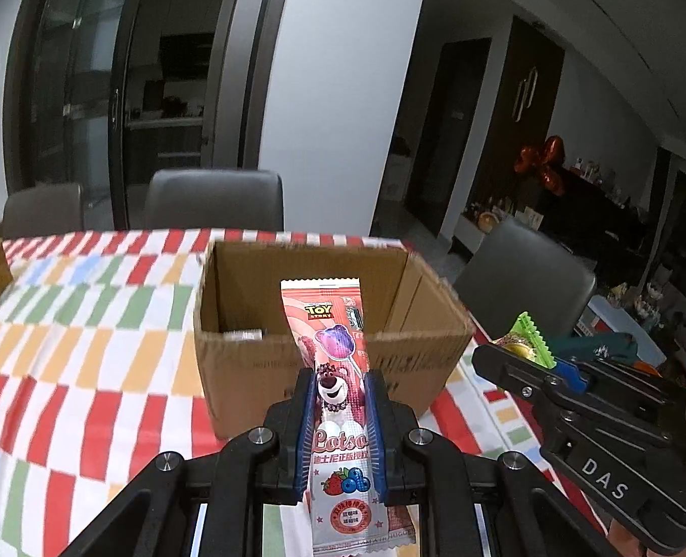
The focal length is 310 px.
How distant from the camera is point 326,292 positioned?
5.79 inches

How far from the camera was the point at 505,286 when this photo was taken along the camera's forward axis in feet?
2.604

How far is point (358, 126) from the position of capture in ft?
4.288

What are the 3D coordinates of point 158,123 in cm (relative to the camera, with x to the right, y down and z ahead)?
(-194.6, -169.1, 257.6)

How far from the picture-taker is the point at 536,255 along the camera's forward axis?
73.4 centimetres

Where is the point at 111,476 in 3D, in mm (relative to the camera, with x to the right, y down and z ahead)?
(-229, 190, 192)

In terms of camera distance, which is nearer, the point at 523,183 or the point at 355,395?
the point at 355,395

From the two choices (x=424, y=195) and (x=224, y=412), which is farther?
(x=424, y=195)

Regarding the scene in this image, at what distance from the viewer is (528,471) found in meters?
0.059

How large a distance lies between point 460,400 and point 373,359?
216 millimetres

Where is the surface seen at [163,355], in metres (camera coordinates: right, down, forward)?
(-0.231, 0.096, 0.342)

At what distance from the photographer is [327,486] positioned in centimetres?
9.2

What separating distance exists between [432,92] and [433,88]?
2.06 inches

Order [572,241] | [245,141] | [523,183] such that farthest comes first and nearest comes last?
[572,241]
[523,183]
[245,141]

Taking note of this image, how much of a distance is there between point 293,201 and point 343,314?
1.384 m

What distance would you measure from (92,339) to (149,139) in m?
3.324

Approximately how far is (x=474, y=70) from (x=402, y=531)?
127.06 inches

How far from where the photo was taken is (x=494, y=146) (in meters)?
2.215

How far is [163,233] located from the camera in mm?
611

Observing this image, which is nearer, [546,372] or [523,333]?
[546,372]

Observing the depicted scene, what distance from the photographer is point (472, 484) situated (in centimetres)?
6.3

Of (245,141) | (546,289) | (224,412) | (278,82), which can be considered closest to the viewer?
(224,412)

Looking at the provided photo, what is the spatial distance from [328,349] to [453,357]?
0.177 meters
